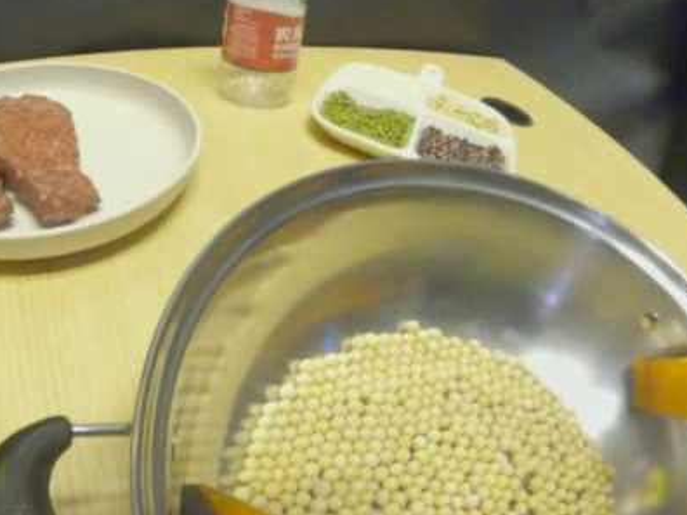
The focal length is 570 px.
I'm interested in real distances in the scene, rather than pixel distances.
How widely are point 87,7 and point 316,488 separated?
0.46 meters

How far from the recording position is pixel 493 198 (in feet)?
0.86

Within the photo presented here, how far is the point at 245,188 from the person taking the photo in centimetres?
33.4

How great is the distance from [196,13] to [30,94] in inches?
7.81

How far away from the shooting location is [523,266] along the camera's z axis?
27.5cm

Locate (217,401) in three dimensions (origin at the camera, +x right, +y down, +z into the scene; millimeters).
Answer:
(-42, 57, 186)

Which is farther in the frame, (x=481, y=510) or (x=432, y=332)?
(x=432, y=332)

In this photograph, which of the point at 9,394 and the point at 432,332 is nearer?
the point at 9,394

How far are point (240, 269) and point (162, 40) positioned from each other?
389 mm

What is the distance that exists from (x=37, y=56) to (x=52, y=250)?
1.002 feet

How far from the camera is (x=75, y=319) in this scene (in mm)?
227

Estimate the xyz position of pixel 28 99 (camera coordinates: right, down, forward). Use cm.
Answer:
(-19.9, -12.4, 31.0)

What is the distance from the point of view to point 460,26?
601mm

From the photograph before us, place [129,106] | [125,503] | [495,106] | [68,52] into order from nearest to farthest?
[125,503] < [129,106] < [68,52] < [495,106]

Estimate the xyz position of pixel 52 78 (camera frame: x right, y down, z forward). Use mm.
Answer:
(-201, -154, 347)

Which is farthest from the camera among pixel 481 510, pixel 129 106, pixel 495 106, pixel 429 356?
pixel 495 106

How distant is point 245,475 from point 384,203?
0.448 ft

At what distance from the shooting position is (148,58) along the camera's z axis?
449mm

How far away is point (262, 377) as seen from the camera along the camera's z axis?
0.699 ft

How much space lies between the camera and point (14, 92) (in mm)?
335

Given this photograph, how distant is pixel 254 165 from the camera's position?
0.35 meters

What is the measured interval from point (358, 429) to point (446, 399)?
4.9 cm

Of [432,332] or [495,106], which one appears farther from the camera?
[495,106]
